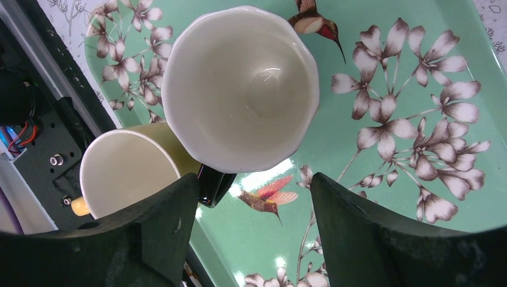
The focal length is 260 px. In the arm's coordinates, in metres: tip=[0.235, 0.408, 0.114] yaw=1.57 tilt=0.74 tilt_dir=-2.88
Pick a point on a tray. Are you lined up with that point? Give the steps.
Tray: at (439, 183)
Going straight down, the gripper lands at: (280, 148)
Error right in the picture ≈ 0.139 m
Error up in the picture ≈ -0.027 m
Picture right, in the arm's axes = (cos(yaw), sin(yaw)) = (cos(1.57), sin(1.57)) = (0.001, 1.000)
Picture up, in the arm's axes = (-sin(yaw), cos(yaw)) = (-1.000, 0.001)
Move = error right * picture right + error up * picture up = 0.139 * (0.001, 1.000) + (-0.027) * (-1.000, 0.001) = (0.027, 0.139) m
Target = tip + move = (0.235, 0.408) + (0.027, 0.139) = (0.262, 0.547) m
Length of the move = sqrt(0.027^2 + 0.139^2) = 0.142 m
Lined up (within 0.02 m)? 0.142 >= 0.02, so no
